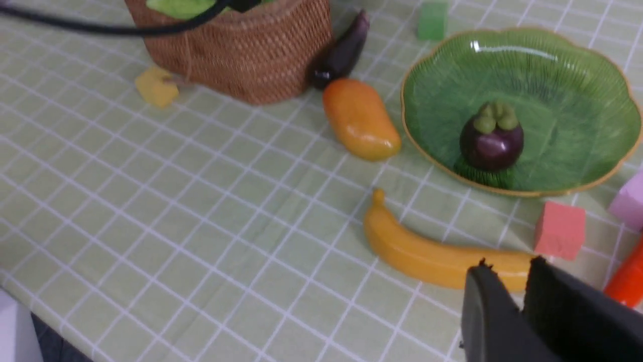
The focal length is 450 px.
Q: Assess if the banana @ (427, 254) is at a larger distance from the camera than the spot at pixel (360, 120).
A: No.
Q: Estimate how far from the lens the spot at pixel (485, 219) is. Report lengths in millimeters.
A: About 473 mm.
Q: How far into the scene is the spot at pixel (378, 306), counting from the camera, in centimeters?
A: About 43.1 cm.
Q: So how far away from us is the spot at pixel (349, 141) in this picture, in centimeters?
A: About 50.0 cm.
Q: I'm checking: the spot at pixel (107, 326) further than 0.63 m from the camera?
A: No.
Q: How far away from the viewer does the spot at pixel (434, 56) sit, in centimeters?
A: About 57.0 cm.
